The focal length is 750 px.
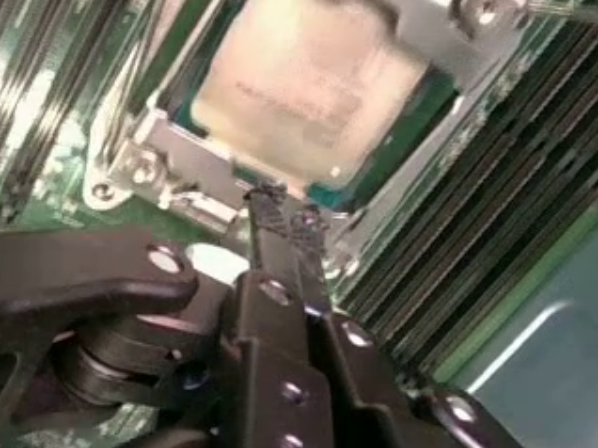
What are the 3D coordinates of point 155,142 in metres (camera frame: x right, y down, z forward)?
(-0.033, -0.019, 0.172)

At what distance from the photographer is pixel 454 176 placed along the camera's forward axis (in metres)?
0.19

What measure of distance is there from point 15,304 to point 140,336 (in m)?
0.02

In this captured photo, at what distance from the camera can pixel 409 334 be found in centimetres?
21.4

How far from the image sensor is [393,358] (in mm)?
216

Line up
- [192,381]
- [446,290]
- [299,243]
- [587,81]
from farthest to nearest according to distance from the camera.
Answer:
[446,290] → [587,81] → [299,243] → [192,381]

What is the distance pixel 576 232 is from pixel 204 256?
117 mm

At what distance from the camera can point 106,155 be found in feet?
0.57

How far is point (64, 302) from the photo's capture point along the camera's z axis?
0.300 ft

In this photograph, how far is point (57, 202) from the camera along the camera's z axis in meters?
0.18

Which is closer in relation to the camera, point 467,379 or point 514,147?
point 514,147

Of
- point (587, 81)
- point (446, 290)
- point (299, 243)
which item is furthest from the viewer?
point (446, 290)

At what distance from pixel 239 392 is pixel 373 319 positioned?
125 millimetres

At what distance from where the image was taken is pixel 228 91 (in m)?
0.17

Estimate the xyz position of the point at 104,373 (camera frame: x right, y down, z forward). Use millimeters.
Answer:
(-28, 22, 104)

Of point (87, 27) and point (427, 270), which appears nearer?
point (87, 27)

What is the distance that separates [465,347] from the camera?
0.723 ft

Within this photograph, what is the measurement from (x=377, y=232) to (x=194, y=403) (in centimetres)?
9.8

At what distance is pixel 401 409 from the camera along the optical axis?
0.352 feet

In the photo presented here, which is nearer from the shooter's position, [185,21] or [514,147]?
[185,21]

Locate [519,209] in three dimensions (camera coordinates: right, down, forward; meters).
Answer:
(0.056, -0.003, 0.202)

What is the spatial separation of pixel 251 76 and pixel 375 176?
4.1 cm

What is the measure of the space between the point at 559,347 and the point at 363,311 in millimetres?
52
